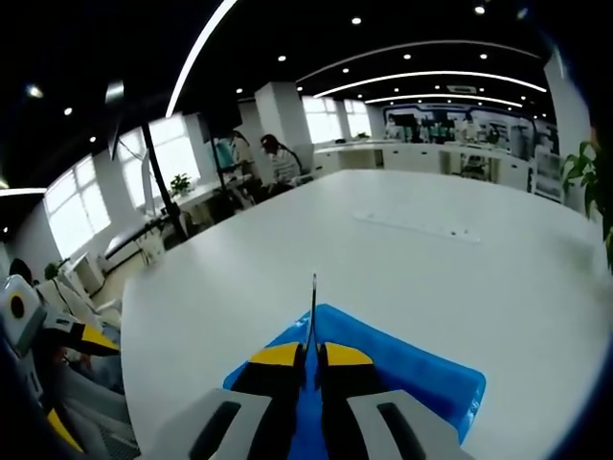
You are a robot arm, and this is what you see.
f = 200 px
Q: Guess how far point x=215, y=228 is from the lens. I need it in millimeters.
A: 650
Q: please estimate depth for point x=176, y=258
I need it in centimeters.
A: 50.2
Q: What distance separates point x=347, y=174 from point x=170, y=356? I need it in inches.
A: 39.3
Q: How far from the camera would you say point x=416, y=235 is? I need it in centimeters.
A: 35.5
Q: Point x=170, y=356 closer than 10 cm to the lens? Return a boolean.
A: false
